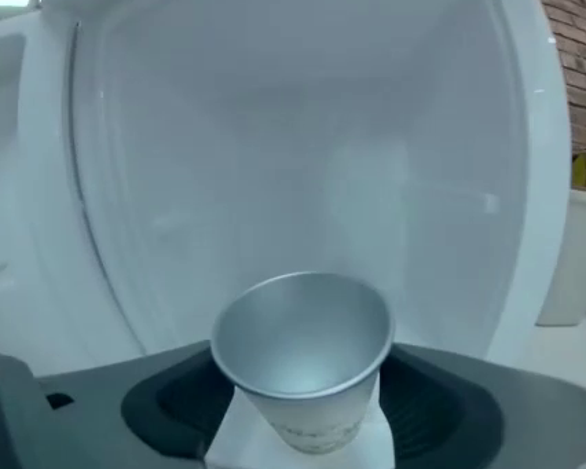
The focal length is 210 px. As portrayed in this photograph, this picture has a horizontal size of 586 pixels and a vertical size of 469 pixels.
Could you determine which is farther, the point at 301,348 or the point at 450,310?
the point at 450,310

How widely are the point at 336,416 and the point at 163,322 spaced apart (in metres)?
0.414

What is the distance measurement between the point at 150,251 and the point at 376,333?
0.407 meters

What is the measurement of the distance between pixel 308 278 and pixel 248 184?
0.643ft

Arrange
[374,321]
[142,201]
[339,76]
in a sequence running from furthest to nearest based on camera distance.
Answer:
[142,201] > [339,76] > [374,321]

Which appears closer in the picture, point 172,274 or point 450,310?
point 450,310

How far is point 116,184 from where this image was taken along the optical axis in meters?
0.316

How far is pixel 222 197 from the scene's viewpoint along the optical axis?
27.5 cm

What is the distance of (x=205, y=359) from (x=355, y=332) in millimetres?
68

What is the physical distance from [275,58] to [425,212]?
0.857ft

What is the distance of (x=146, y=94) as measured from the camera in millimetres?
255

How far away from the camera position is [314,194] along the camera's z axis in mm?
247

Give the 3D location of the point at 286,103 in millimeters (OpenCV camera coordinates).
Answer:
(-9, -156, 226)

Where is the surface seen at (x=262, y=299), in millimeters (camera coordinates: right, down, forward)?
(-15, 32, 98)

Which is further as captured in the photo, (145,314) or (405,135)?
(145,314)

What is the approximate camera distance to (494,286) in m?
0.197

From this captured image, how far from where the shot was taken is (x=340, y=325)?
9.6 centimetres

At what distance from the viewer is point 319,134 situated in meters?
0.227

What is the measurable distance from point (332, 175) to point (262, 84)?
14.4cm

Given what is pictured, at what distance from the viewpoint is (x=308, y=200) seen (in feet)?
0.824

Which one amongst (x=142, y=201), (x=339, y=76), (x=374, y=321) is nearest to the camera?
(x=374, y=321)

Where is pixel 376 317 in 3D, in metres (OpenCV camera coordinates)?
(0.036, 0.036, 0.082)

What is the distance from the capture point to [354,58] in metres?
0.188
